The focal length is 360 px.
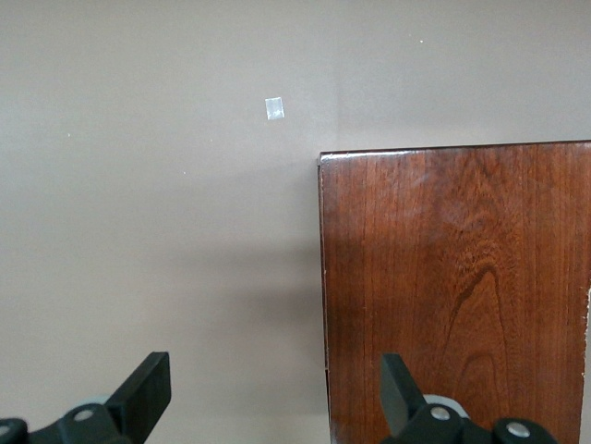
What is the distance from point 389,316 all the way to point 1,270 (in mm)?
612

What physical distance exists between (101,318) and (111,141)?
0.935 ft

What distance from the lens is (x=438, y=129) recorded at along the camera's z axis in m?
0.524

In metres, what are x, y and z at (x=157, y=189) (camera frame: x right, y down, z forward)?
(-0.216, -0.057, 0.548)

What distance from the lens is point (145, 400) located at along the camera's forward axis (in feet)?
0.419

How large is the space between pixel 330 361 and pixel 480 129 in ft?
1.307

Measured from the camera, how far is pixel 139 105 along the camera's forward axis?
0.530 meters

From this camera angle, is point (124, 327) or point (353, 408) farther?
point (124, 327)

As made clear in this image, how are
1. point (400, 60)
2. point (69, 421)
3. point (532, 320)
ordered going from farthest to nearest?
point (400, 60), point (532, 320), point (69, 421)

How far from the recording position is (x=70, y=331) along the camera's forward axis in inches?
23.13

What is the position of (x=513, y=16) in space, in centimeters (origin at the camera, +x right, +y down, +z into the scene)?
(30.3, -29.4, 49.8)

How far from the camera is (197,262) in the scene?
0.564 m

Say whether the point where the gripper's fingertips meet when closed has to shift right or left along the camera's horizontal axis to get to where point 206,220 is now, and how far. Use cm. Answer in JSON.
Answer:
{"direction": "left", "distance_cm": 13.2}

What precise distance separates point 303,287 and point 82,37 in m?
0.494

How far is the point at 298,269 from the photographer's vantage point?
1.842 feet

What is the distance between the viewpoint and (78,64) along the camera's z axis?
52.3 centimetres

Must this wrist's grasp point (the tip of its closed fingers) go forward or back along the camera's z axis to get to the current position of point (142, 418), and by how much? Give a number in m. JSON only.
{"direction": "back", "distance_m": 0.039}

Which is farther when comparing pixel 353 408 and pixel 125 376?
pixel 125 376

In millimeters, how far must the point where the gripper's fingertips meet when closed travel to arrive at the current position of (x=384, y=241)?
204

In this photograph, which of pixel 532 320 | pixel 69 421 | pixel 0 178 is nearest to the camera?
pixel 69 421

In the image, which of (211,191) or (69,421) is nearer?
(69,421)

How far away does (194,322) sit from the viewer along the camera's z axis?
0.579 m

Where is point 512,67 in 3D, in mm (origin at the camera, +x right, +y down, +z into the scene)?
(308, -228, 508)

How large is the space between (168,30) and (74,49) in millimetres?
143

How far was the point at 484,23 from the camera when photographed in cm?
50.1

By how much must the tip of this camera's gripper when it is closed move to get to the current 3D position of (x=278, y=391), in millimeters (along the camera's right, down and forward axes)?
(-23, 213, 430)

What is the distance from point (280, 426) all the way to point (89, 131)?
0.565 meters
